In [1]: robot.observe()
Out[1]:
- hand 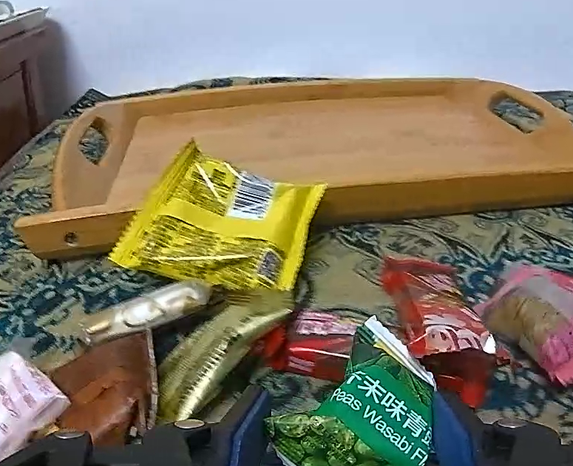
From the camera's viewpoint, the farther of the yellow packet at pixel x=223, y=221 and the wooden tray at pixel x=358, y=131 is the wooden tray.
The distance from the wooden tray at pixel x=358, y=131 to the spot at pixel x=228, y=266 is 22 centimeters.
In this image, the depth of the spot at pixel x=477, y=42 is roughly 68 centimeters.
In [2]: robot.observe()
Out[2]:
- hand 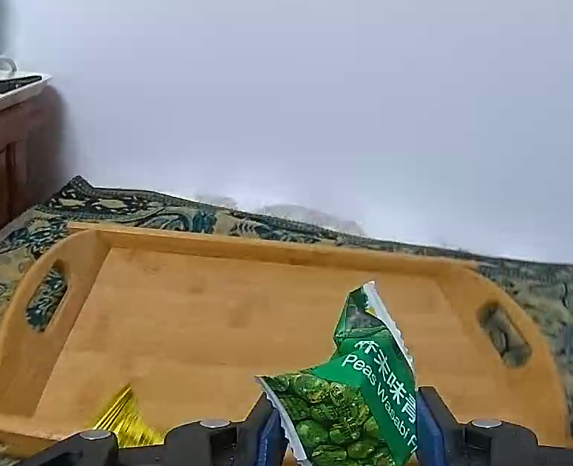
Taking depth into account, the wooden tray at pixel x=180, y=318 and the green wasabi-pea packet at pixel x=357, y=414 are 27 centimeters apart.
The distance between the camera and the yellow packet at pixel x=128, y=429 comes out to 23 centimeters.
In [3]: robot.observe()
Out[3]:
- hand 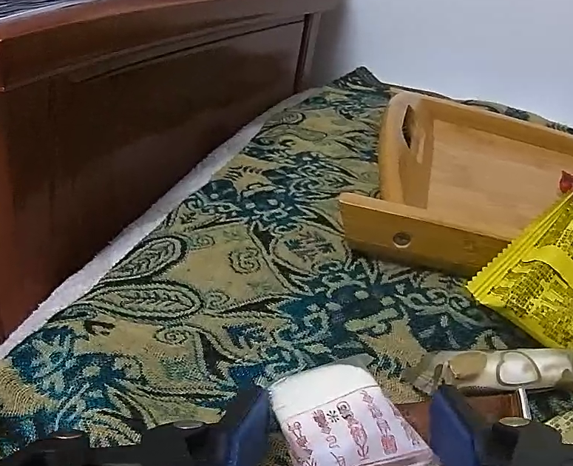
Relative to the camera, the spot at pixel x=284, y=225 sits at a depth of 29 centimeters.
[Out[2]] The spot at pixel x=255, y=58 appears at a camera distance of 61 centimeters.
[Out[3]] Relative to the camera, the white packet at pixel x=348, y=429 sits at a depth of 14 centimeters.
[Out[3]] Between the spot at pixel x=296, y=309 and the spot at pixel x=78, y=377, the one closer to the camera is the spot at pixel x=78, y=377.
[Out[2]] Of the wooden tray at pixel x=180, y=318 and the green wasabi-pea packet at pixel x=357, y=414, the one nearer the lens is the green wasabi-pea packet.
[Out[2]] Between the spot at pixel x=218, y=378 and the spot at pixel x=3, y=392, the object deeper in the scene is the spot at pixel x=218, y=378.
